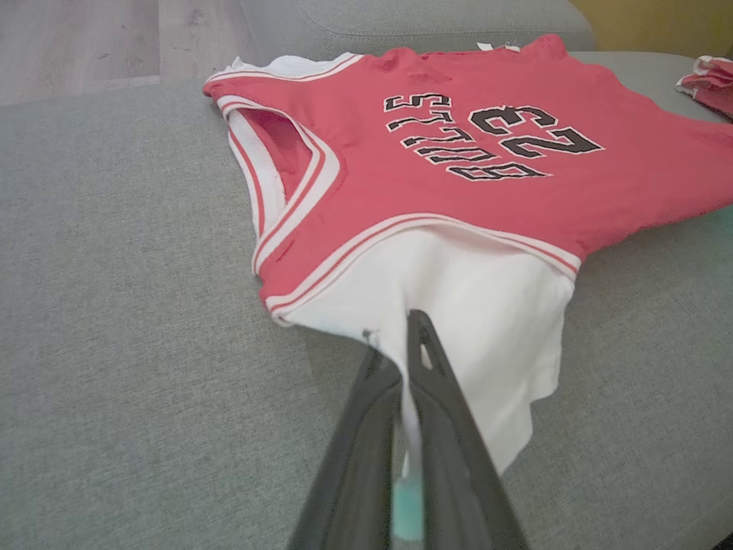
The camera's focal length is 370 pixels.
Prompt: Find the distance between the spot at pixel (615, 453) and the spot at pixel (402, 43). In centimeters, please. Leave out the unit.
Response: 58.6

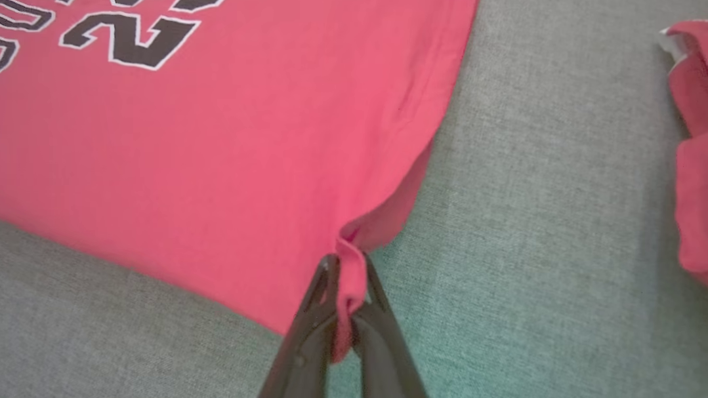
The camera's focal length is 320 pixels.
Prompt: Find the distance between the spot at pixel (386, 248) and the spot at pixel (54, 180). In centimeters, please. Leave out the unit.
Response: 14.9

